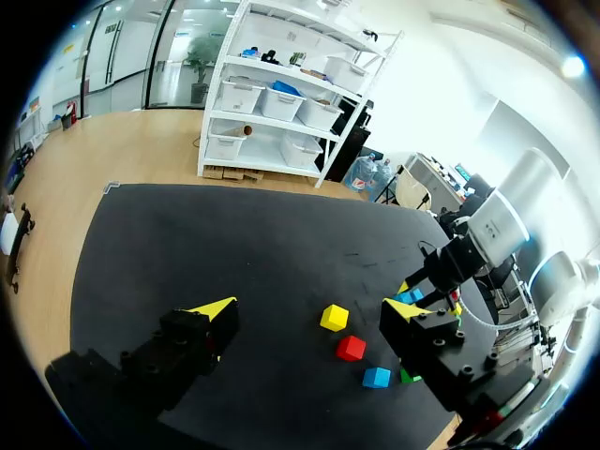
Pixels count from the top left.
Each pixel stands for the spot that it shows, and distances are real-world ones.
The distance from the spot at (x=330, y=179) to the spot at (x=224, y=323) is 81.3 inches.
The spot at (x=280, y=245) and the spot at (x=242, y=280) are 4.1 inches apart.
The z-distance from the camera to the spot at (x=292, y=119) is 51.5 inches.
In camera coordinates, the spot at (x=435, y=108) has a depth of 83.7 inches.
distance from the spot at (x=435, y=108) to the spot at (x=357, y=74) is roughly 80.0 inches
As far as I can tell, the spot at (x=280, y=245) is 14.0 inches from the camera.
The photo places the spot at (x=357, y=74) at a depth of 42.2 inches.
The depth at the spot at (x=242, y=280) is 11.0 inches.
